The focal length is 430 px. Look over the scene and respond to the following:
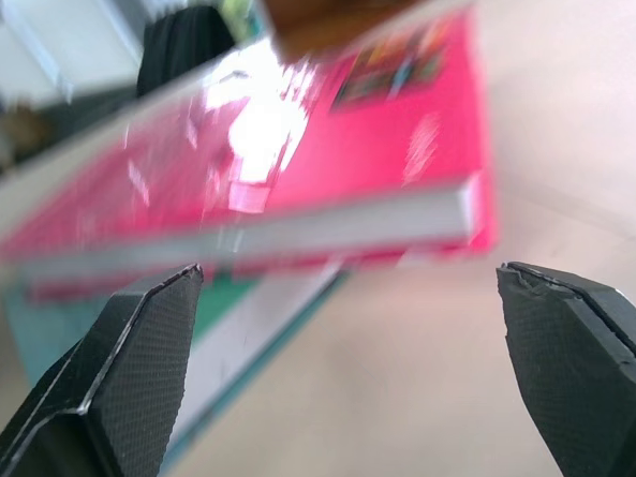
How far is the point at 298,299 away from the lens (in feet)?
0.64

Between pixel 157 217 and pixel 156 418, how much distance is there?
0.15 m

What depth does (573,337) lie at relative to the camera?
0.07 meters

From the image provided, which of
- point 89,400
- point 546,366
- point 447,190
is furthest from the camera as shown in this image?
point 447,190

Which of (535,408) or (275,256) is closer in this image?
(535,408)

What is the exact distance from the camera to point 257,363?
0.18 metres

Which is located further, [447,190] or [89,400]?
[447,190]

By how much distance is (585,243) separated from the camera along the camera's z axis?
0.17 metres

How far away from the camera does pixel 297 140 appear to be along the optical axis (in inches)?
8.08

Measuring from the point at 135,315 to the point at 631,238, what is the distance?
17.9 centimetres

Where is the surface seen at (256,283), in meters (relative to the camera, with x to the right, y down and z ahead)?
(-0.028, 0.021, 0.195)

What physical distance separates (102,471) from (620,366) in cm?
7.7

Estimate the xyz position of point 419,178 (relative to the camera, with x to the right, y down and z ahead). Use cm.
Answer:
(3.6, -2.1, 14.7)

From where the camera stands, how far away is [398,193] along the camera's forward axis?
0.15 meters

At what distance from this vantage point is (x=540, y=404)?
0.08 metres

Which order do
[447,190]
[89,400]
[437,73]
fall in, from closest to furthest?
[89,400] < [447,190] < [437,73]

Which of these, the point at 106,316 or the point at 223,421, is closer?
the point at 106,316

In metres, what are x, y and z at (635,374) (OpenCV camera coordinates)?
(0.045, 0.019, 0.060)

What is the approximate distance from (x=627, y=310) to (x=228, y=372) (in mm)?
148

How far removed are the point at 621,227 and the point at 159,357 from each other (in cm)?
17.8

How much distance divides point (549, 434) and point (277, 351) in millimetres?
124

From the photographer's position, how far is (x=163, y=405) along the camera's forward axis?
2.97 inches

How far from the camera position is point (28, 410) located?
57 mm
